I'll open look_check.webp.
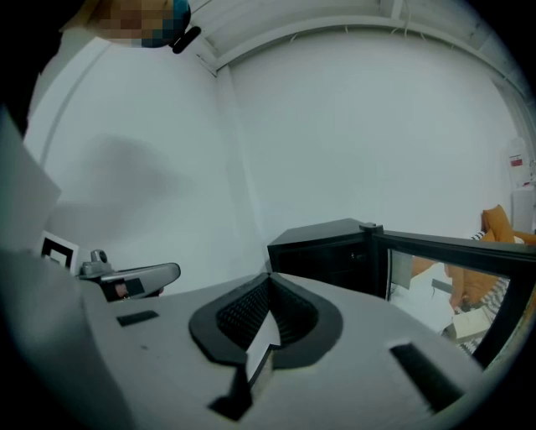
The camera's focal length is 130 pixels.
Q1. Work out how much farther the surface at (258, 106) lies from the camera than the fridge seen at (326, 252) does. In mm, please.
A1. Roughly 414 mm farther from the camera.

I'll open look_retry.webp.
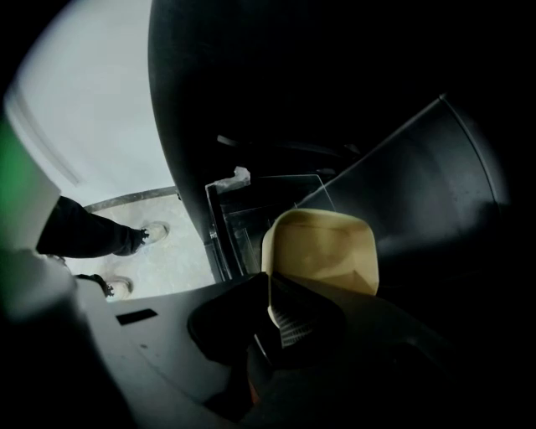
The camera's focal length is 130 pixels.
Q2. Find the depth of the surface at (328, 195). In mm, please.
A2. 301 mm or so.

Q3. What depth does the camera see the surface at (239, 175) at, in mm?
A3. Estimated at 159 mm.

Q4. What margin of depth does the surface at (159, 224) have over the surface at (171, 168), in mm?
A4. Depth difference is 458 mm.

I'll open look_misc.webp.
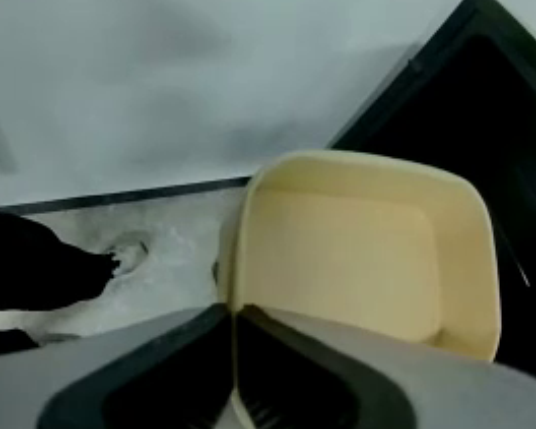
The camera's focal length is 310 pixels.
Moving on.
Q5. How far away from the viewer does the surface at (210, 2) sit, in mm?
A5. 482 mm.

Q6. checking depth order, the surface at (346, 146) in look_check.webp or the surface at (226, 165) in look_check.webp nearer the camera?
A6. The surface at (346, 146) in look_check.webp is the nearer one.

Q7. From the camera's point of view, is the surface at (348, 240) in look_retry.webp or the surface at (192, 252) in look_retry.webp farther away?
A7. It's the surface at (192, 252) in look_retry.webp.

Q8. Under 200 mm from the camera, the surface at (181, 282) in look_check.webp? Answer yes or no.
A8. no

